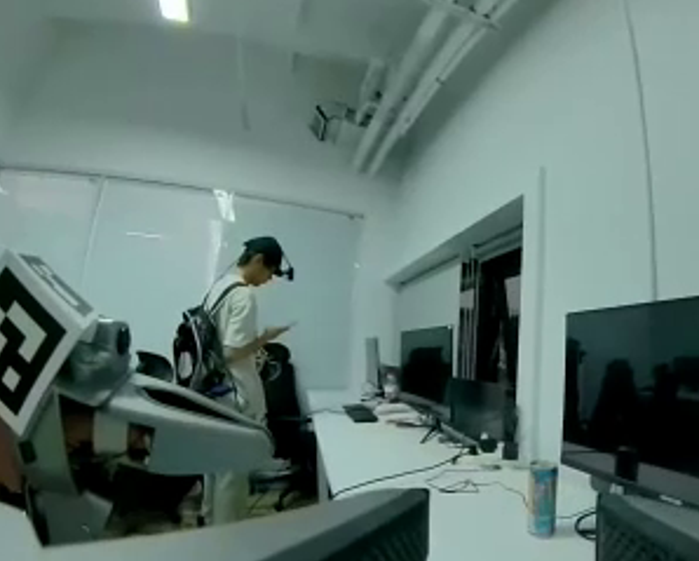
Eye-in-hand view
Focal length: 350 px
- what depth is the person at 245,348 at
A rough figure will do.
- 1.5 m
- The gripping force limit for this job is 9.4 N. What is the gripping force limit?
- The gripping force limit is 9.4 N.
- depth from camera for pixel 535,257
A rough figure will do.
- 1.1 m
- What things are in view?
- In view are a standing person with a cap and backpack, a white desk, monitors, a can, cables, chairs, ceiling pipes, and a grey device with a black-and-white marker.
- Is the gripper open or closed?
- It isn't clear from this photo whether the gripper is open or closed.
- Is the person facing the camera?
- No, the person is turned to the side and looking down.
